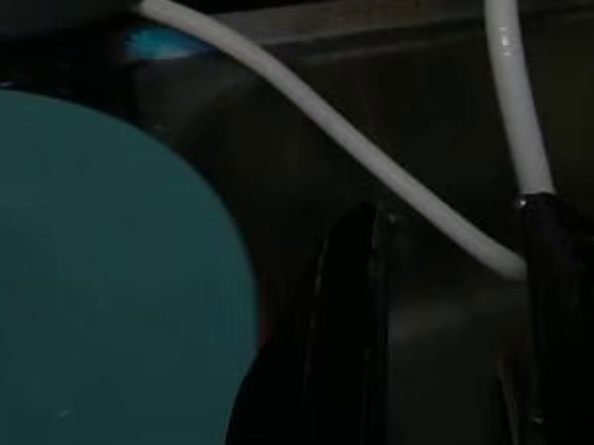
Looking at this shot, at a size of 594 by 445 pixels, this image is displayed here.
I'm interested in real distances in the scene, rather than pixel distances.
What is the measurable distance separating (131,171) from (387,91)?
0.210 m

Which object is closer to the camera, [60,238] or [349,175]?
[60,238]

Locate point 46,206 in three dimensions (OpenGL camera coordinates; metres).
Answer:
(-0.067, 0.005, -0.228)

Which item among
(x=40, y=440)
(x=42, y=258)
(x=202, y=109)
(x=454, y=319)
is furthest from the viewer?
(x=454, y=319)

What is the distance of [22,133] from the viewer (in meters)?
0.241

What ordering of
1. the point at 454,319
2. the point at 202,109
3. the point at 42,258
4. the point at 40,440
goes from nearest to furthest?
1. the point at 40,440
2. the point at 42,258
3. the point at 202,109
4. the point at 454,319

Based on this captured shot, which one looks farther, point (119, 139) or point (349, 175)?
point (349, 175)

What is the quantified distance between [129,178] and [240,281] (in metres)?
0.053

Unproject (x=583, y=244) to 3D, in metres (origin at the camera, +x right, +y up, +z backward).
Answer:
(0.032, -0.003, -0.088)

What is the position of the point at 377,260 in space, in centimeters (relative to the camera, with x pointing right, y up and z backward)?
(1.0, -0.4, -9.7)

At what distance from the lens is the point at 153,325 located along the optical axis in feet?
0.630

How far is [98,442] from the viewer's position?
0.172m

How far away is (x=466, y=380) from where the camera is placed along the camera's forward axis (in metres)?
0.480

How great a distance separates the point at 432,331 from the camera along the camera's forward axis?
1.640 feet

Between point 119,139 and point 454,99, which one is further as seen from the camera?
point 454,99

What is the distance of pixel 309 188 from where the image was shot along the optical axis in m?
0.402

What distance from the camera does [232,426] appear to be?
7.7 centimetres

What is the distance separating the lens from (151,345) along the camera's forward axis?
0.188 m

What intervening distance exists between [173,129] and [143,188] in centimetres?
13.3

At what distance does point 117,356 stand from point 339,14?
0.818 feet

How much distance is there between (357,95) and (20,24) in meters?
0.161

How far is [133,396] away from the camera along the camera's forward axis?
0.178m
